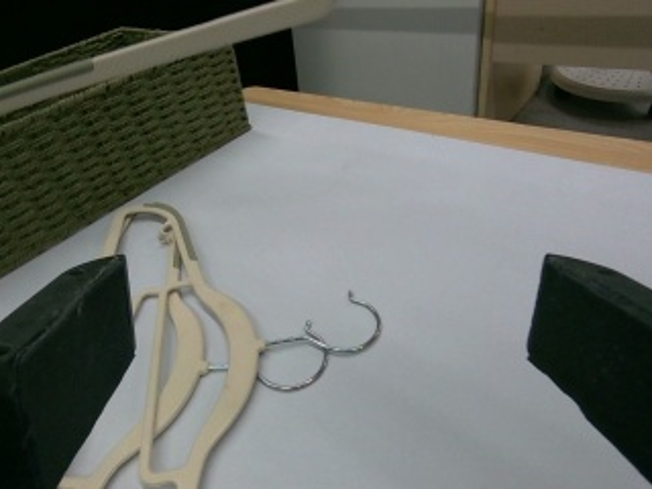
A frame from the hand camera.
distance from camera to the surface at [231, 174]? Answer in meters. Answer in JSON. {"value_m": 0.480}
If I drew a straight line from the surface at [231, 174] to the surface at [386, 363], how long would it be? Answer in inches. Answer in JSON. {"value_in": 11.6}
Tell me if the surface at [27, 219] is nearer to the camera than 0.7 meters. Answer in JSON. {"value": true}
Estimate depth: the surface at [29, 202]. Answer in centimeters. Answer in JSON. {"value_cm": 38.6}
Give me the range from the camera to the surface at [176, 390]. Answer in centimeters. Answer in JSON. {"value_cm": 26.8}
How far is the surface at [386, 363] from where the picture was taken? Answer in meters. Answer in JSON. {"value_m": 0.270}
